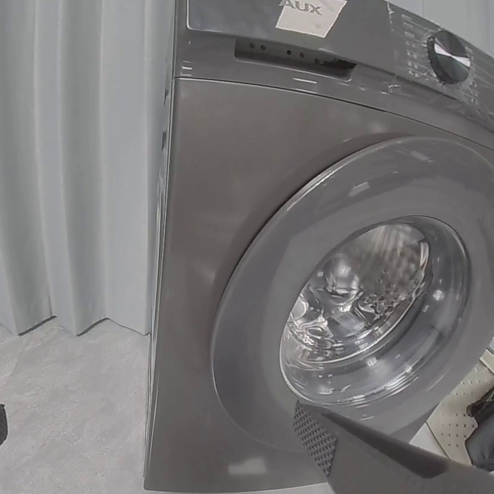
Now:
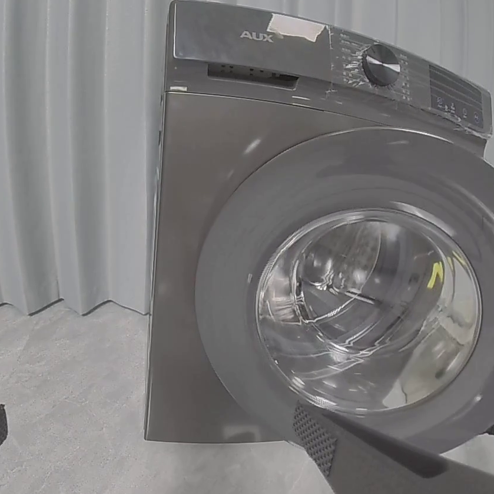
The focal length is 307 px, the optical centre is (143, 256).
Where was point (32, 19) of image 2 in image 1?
[19, 6]
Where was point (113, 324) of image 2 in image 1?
[110, 346]
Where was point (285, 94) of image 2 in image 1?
[336, 86]
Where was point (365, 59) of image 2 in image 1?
[432, 48]
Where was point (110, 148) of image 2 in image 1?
[106, 151]
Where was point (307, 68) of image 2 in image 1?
[364, 53]
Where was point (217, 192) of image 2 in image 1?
[243, 216]
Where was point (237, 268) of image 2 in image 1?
[266, 316]
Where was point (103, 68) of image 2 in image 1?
[98, 61]
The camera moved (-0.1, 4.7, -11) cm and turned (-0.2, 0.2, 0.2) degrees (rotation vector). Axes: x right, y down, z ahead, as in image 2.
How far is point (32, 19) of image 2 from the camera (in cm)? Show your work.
Match in image 1: (19, 6)
Lens distortion: too large to triangulate
Depth ≈ 74.8 cm
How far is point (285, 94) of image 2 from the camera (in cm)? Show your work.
Match in image 1: (336, 86)
Lens distortion: too large to triangulate
Depth ≈ 34.8 cm
